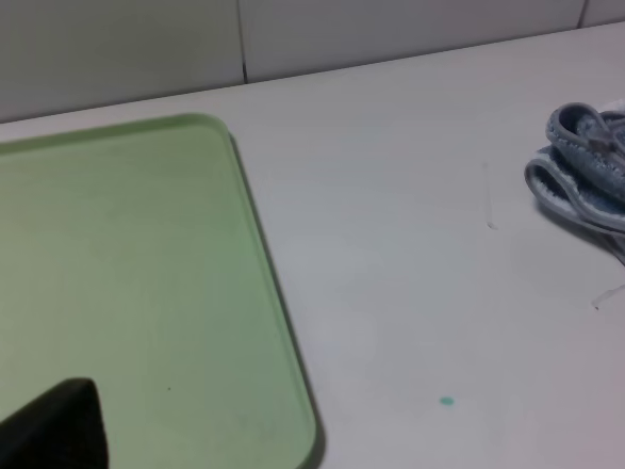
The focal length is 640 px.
With respect to the gripper tips, the lateral displacement of the towel at [618, 204] is 209 mm right.
To grasp the tray at [129, 300], the jaws have to slide left.
The camera depth at the tray at [129, 300] is 479 mm.
